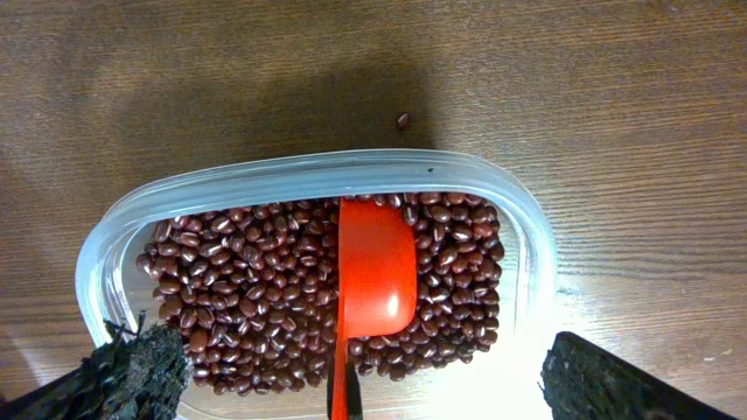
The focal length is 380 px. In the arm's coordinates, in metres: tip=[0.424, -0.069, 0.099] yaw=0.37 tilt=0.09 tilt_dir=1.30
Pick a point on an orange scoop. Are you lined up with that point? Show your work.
Orange scoop: at (377, 243)
Where the gripper would land: (364, 264)
Error right in the image ≈ 0.006 m
Error up in the image ≈ 0.006 m
Image right, in the arm's axes = (cos(yaw), sin(yaw)) = (cos(0.37), sin(0.37)) = (0.932, 0.362)
Image up, in the arm's axes = (-sin(yaw), cos(yaw)) = (-0.362, 0.932)
Move = error right × image right + error up × image up = 0.006 × (0.932, 0.362) + 0.006 × (-0.362, 0.932) = (0.003, 0.008) m
New position = tip + move = (0.424, -0.069) + (0.003, 0.008) = (0.427, -0.061) m
Distance to move = √(0.003² + 0.008²) = 0.009 m
Lined up (within 0.02 m)? 0.009 < 0.02, so yes
